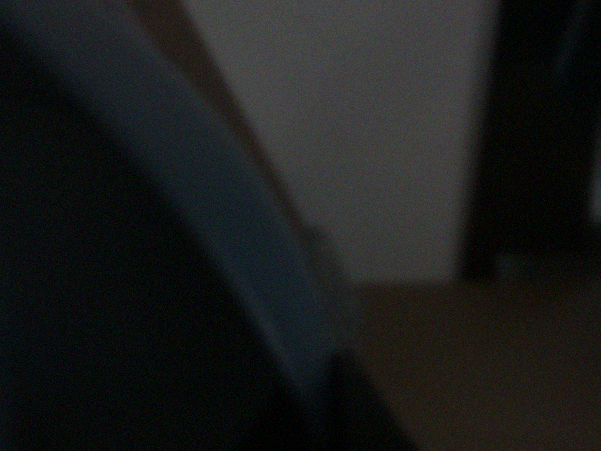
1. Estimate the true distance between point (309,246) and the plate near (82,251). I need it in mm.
about 592 mm
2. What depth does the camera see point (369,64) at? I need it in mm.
about 561 mm
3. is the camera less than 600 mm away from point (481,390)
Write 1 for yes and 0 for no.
0
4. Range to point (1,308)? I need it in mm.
about 157 mm
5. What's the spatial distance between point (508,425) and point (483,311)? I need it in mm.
about 298 mm
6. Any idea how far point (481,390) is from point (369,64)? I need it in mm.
about 903 mm
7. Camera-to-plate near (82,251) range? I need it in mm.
about 135 mm
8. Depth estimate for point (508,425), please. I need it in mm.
about 990 mm
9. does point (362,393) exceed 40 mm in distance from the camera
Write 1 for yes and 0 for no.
1
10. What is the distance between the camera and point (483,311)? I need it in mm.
about 1139 mm
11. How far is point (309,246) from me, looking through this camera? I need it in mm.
about 720 mm
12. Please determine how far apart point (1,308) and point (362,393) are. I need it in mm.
about 151 mm
